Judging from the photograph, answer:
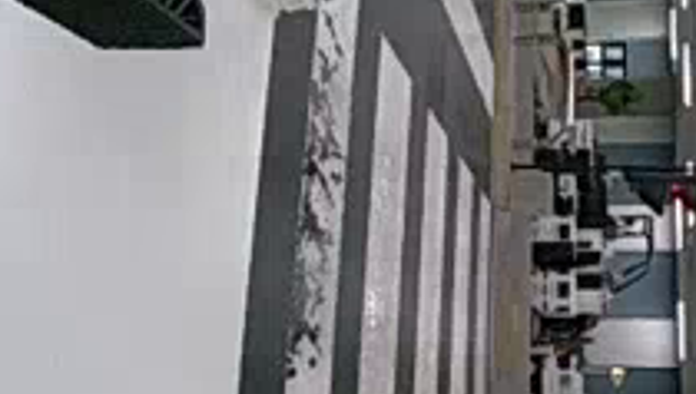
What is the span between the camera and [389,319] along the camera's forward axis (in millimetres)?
3555

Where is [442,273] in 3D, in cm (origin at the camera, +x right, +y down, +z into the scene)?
(62.8, 50.1, 468.0)

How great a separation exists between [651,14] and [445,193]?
10.072 meters

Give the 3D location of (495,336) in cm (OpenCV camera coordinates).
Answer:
(143.7, 135.5, 682.6)

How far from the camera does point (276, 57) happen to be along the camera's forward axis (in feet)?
8.055

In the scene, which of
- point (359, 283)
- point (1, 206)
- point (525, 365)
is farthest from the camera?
point (525, 365)

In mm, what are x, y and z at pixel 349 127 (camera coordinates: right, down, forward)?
(20, -291, 3097)

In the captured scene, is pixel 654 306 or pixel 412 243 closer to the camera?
pixel 412 243

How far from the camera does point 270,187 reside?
94.36 inches

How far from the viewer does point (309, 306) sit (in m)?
2.657

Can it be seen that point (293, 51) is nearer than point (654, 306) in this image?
Yes

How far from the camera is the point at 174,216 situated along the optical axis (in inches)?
21.32

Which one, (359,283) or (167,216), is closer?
(167,216)

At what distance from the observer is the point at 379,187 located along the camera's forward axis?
3439 millimetres

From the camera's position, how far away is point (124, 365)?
19.06 inches

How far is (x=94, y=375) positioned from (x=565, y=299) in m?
9.121

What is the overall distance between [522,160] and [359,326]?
13.912ft

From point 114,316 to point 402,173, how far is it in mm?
3367

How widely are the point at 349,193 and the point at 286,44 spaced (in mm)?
774

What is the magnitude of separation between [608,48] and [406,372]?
37.617ft

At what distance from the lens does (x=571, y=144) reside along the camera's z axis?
8.953m

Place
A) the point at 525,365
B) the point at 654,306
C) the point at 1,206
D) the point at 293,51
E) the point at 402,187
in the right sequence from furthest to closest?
the point at 654,306 → the point at 525,365 → the point at 402,187 → the point at 293,51 → the point at 1,206

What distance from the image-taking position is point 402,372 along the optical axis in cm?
375.1
